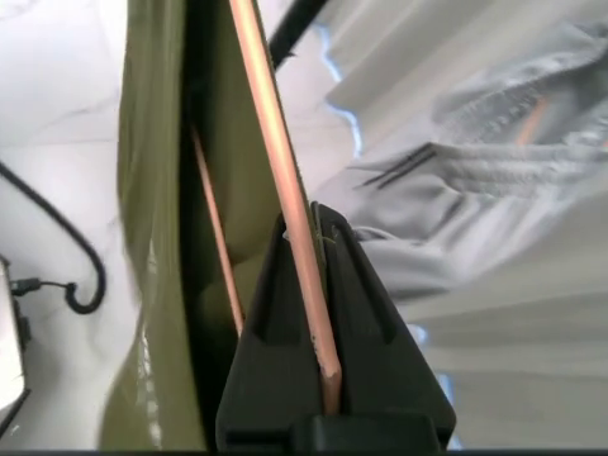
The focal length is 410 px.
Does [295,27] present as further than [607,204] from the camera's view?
No

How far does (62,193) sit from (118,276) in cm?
26.2

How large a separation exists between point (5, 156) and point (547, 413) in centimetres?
154.9

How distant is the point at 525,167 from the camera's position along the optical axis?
0.339 metres

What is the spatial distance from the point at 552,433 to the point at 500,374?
0.181m

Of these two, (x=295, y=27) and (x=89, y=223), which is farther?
(x=89, y=223)

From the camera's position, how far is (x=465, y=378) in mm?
1290

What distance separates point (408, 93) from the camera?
1.338 metres

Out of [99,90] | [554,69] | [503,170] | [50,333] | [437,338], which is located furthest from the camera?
[437,338]

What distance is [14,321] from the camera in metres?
0.694

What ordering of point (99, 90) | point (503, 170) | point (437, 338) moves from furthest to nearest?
point (437, 338) → point (99, 90) → point (503, 170)

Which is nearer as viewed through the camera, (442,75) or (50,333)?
(50,333)

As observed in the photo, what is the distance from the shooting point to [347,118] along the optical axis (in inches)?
62.12

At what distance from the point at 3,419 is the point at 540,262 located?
1191 millimetres

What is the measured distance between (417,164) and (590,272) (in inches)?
28.08

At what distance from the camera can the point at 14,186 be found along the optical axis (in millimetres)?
961

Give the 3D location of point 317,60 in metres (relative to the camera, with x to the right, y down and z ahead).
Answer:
(0.049, -0.657, 1.603)

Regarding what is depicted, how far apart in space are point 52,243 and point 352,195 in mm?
785

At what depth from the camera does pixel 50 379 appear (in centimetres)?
89.6

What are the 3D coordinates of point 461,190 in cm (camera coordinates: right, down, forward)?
(14.8, -3.6, 39.9)

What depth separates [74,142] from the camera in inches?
41.87

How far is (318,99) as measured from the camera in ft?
5.092

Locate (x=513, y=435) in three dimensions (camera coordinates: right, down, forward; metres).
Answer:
(0.599, 0.594, 1.208)
